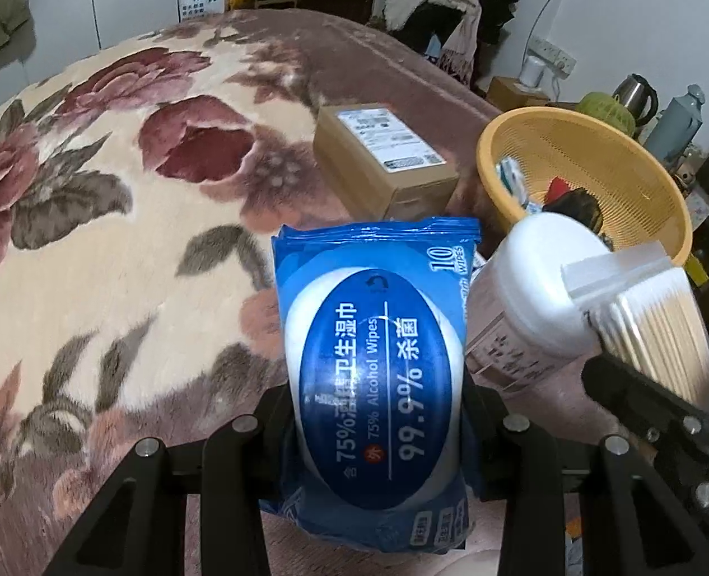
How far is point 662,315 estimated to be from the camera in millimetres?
88

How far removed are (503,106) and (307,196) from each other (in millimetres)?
1363

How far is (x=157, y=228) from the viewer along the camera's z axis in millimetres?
329

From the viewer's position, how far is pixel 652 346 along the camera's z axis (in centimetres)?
8.3

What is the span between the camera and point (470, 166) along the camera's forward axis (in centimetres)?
42.8

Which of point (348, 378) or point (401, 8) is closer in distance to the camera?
point (348, 378)

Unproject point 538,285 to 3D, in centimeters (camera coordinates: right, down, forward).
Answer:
(10.2, -0.1, 17.4)

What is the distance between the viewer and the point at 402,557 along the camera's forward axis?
0.20m

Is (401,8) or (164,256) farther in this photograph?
(401,8)

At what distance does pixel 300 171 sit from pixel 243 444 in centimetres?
38.4

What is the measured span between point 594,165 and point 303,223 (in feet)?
1.31

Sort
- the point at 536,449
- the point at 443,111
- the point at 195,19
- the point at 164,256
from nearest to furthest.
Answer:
the point at 536,449 < the point at 164,256 < the point at 443,111 < the point at 195,19

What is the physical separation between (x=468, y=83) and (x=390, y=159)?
1373 millimetres

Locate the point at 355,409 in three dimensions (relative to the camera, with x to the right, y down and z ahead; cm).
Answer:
(0.0, 3.1, 8.3)

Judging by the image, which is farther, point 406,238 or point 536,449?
point 406,238

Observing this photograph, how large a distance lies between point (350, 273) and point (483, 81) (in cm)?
186.4

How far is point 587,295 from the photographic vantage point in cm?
9.4

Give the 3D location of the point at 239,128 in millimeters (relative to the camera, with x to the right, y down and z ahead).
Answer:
(-165, -220, 429)

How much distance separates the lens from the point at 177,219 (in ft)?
1.10

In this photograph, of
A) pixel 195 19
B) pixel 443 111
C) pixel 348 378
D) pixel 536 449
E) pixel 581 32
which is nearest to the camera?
pixel 536 449

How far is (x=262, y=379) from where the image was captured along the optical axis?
26.7 cm

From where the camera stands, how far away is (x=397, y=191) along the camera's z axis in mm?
300

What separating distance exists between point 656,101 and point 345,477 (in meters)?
1.47
